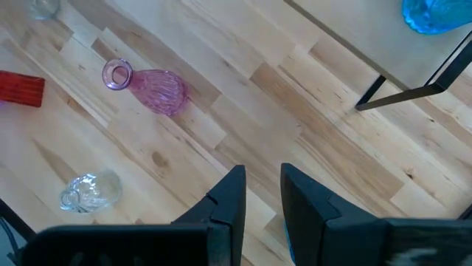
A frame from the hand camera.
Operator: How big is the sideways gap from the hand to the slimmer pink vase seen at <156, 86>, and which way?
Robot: 12.2 cm to the left
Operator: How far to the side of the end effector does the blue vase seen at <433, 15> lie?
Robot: 14.5 cm to the right
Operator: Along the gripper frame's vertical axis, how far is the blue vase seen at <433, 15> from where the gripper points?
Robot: 7.7 cm up
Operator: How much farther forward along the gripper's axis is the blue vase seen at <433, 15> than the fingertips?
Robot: 11.7 cm
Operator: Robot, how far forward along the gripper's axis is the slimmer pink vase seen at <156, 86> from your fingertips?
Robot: 22.0 cm
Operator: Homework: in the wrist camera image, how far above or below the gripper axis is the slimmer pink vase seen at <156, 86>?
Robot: 0.3 cm up
